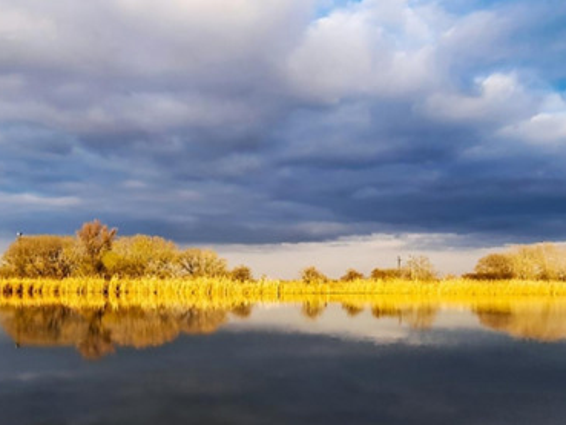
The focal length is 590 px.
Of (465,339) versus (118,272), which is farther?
(118,272)

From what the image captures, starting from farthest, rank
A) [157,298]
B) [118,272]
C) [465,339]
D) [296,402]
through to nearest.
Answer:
1. [118,272]
2. [157,298]
3. [465,339]
4. [296,402]

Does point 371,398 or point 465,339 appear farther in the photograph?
point 465,339

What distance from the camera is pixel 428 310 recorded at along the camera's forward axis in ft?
131

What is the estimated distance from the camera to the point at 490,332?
23.8m

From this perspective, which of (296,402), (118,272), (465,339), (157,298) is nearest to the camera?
(296,402)

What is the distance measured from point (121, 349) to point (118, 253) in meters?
48.1

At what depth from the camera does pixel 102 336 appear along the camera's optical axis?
17.6 metres

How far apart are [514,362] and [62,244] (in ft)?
182

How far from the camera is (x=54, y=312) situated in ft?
94.2

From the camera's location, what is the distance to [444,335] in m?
21.9

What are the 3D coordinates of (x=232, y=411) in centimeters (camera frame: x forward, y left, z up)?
(836, 76, -289)

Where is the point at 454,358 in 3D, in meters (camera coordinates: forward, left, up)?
(15.66, -3.87, -3.64)

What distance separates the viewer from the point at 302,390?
10.3 meters

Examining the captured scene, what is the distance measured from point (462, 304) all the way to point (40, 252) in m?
41.2

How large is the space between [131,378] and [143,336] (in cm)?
772

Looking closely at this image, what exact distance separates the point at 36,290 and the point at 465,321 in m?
35.3

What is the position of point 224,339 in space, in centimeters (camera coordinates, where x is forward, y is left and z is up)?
(1787, 187, -395)

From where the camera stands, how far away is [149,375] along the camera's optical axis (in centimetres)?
1097

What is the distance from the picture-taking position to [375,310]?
124 ft

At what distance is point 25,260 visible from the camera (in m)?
60.0

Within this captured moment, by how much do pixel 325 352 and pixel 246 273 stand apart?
57.0 meters
